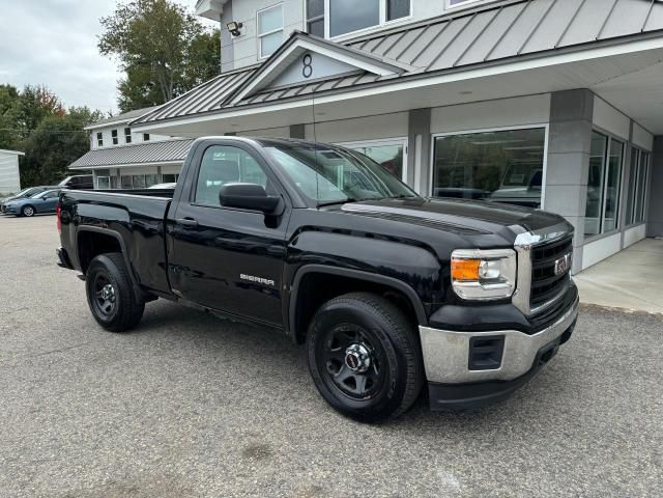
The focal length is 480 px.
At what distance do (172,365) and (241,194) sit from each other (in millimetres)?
1836

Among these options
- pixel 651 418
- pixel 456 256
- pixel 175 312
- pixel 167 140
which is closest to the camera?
pixel 456 256

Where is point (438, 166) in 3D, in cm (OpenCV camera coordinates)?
(204, -157, 903)

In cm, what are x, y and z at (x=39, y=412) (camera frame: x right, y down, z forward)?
(-207, 116, 337)

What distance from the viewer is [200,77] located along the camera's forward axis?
39781mm

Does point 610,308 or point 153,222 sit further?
point 610,308

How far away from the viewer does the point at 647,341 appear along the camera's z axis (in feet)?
15.9

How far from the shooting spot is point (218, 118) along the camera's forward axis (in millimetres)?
10570

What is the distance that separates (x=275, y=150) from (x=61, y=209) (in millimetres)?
3133

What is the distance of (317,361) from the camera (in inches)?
131

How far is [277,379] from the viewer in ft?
12.8

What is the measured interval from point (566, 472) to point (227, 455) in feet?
6.37

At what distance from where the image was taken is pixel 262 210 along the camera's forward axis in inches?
135

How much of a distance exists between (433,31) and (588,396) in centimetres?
701

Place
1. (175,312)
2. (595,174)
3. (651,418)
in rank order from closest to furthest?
(651,418)
(175,312)
(595,174)

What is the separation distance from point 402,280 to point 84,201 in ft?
13.0

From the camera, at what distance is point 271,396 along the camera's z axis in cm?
359

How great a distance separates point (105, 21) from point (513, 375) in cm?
4417

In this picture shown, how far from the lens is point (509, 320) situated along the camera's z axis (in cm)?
275

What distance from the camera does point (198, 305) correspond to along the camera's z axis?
418cm

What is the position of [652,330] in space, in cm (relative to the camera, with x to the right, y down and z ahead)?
(351, 89, 520)

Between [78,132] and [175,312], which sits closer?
[175,312]

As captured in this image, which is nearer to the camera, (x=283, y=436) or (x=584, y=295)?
(x=283, y=436)
